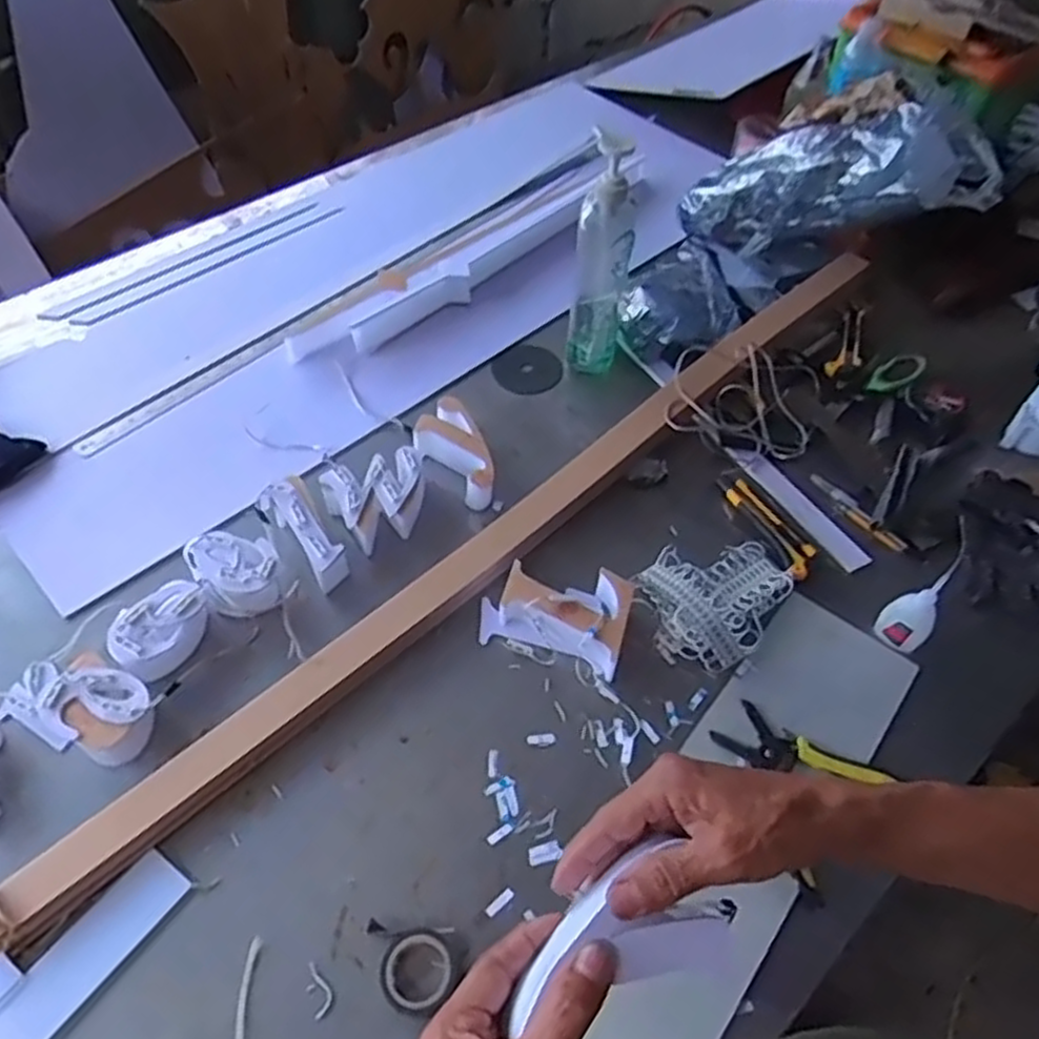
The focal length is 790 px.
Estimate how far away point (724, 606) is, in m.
0.80
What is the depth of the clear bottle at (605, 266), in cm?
93.0
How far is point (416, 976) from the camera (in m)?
0.60
